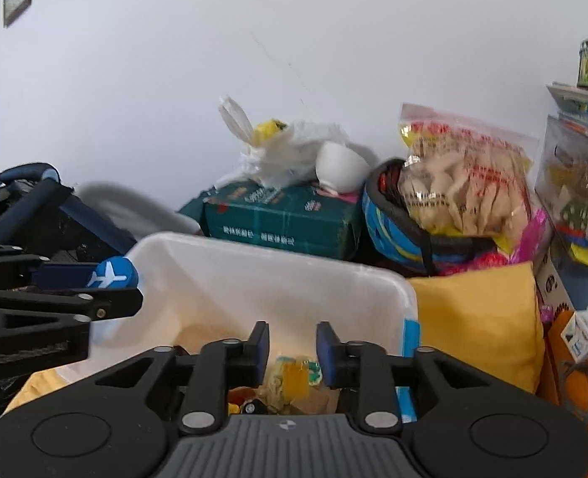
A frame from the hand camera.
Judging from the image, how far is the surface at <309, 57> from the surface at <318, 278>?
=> The 3D distance between the surface at <309, 57> and the surface at <318, 278> comes to 0.438m.
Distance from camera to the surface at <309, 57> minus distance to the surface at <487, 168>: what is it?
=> Relative to the surface at <487, 168>, the surface at <309, 57> is further back by 0.136m.
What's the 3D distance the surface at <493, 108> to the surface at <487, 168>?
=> The 3D distance between the surface at <493, 108> and the surface at <487, 168> comes to 0.166m.
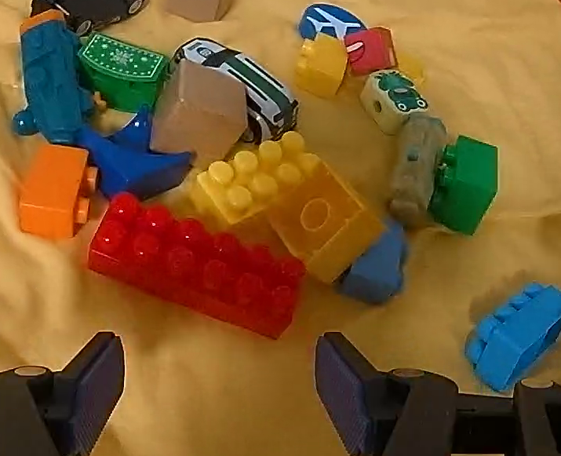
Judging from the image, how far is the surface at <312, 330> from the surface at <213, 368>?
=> The 3D distance between the surface at <312, 330> and the surface at <213, 368> comes to 0.039m.
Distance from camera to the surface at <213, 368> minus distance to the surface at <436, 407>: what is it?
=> Relative to the surface at <436, 407>, the surface at <213, 368> is further back by 0.097m.
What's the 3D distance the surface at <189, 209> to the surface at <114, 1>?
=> The 3D distance between the surface at <189, 209> and the surface at <114, 1> comes to 0.118m.
